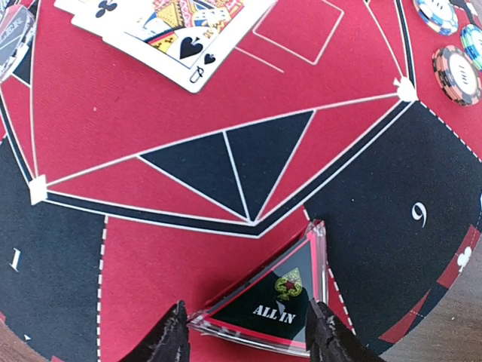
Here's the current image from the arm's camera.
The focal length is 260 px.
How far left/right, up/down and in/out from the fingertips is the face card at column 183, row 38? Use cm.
3.1 centimetres to the left, 10.5 centimetres up and 6.2 centimetres forward to reach the face card at column 183, row 38.
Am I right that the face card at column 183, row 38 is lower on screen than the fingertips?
No.
